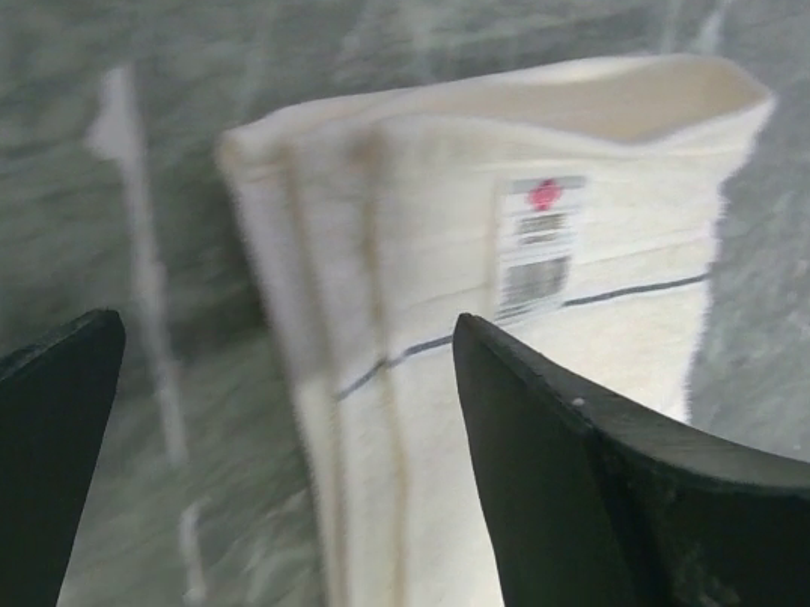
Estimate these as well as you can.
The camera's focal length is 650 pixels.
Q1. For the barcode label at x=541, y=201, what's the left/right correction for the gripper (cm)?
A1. 7.1 cm to the right.

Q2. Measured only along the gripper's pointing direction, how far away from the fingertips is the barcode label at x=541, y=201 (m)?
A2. 0.046 m.

